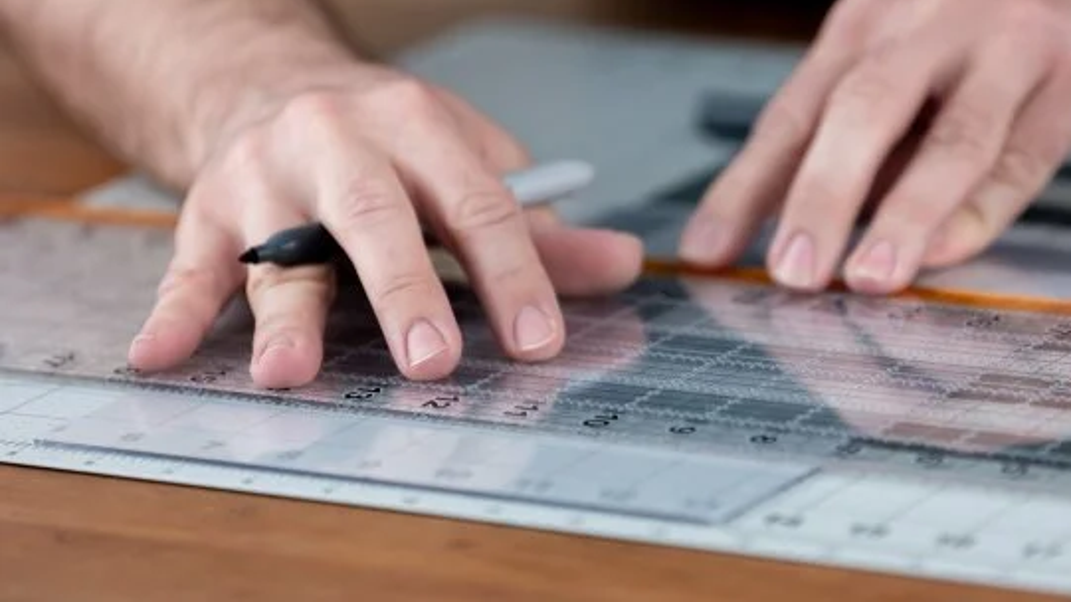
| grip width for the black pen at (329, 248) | 1.1 centimetres |
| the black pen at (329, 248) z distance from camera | 118.4 centimetres |
